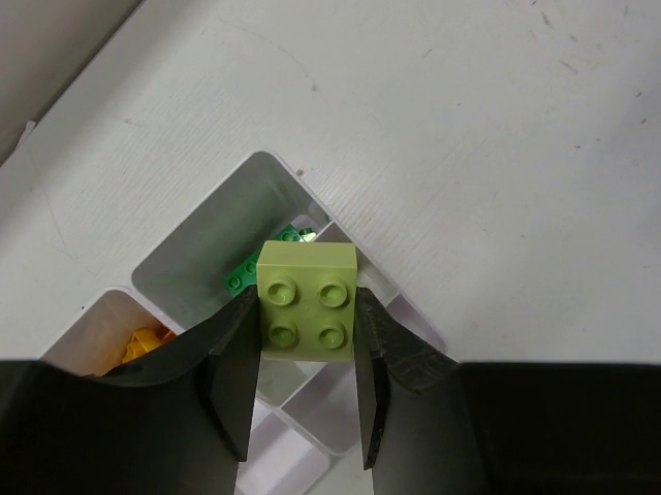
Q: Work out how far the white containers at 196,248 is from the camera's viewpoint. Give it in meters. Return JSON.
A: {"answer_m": 0.223}
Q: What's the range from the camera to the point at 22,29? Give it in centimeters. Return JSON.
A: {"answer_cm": 31.6}
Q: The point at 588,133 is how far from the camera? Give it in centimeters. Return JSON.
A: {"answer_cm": 31.0}
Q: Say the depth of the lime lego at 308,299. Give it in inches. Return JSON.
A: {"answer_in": 5.3}
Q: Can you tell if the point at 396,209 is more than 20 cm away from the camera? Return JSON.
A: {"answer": true}
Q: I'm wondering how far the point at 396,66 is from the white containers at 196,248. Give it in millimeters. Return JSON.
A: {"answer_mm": 228}
